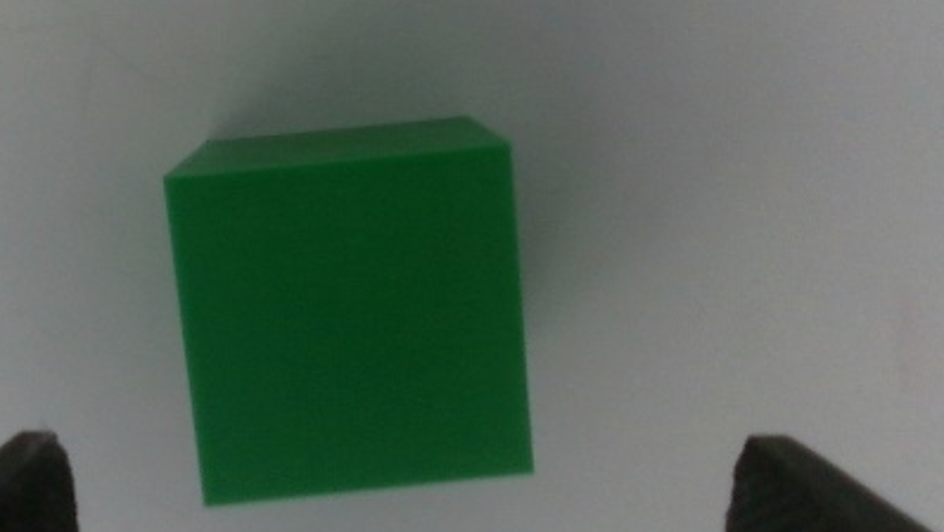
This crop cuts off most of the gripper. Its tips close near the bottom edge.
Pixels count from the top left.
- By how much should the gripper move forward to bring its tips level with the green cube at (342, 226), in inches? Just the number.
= 1.5
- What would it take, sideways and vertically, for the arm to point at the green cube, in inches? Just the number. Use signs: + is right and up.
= -0.2, 0.8
